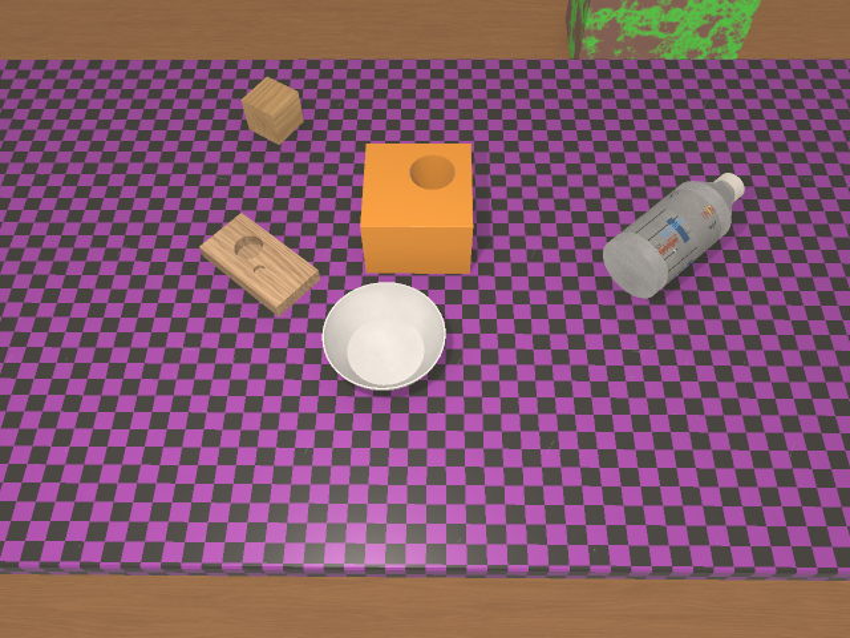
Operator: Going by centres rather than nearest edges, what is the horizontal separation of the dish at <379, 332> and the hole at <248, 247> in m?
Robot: 0.185m.
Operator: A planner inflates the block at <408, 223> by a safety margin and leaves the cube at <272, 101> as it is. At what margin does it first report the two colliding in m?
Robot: 0.131m.
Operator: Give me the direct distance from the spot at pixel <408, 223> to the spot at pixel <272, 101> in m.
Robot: 0.255m.
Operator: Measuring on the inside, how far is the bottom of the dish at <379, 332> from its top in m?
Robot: 0.033m.
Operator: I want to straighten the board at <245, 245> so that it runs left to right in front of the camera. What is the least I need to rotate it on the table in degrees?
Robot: 41 deg.
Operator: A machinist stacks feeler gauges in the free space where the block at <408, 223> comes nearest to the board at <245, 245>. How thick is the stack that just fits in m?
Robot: 0.048m.
